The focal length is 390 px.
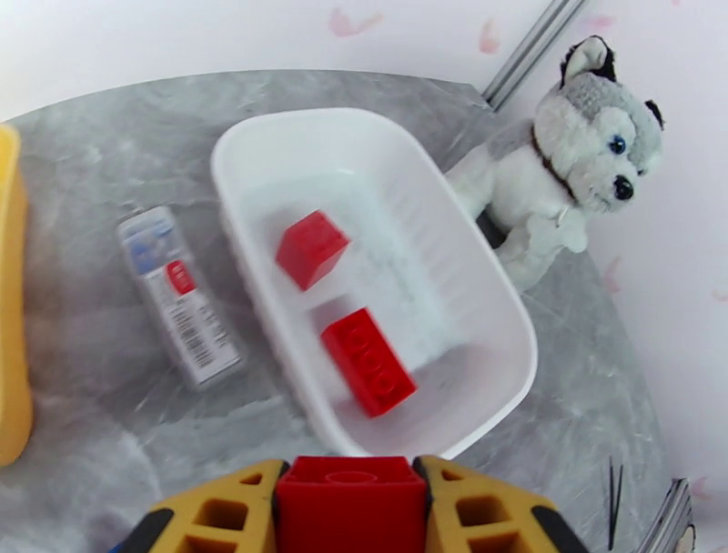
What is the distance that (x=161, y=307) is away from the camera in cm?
20.8

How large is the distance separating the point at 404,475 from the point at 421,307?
22.4 cm

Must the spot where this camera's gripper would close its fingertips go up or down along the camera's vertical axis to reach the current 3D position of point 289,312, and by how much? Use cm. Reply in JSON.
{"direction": "up", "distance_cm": 3.0}

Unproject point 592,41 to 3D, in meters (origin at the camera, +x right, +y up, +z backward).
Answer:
(0.172, 0.176, -0.185)

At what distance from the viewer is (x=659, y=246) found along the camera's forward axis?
1.295 feet

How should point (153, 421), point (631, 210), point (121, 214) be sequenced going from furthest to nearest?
1. point (631, 210)
2. point (121, 214)
3. point (153, 421)

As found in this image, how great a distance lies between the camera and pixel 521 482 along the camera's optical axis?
25.9cm

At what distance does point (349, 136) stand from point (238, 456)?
24.7 cm

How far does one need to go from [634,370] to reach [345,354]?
1.338 ft

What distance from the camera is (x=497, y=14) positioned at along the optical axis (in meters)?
0.389

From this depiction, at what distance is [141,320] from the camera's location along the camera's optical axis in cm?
21.6

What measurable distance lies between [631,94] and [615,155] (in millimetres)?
51

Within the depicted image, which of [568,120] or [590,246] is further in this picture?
[590,246]

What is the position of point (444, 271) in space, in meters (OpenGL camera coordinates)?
(0.070, 0.010, -0.293)

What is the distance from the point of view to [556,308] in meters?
0.362

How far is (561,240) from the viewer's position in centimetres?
26.9

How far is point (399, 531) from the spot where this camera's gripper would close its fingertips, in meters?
0.031

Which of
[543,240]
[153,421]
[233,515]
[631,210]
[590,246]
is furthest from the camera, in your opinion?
[590,246]

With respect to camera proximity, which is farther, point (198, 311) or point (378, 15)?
point (378, 15)

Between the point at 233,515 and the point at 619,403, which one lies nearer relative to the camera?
the point at 233,515

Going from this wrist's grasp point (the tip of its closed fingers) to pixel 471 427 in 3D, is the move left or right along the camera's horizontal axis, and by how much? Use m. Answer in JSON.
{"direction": "right", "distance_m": 0.065}

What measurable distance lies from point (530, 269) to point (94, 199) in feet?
1.196

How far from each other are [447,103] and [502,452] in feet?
1.409

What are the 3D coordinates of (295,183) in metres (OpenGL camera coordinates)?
(-0.047, 0.082, -0.300)

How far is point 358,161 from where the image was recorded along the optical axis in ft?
1.031

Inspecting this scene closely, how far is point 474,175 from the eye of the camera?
12.17 inches

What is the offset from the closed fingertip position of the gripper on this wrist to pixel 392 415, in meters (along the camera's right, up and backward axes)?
(0.024, -0.039, -0.157)
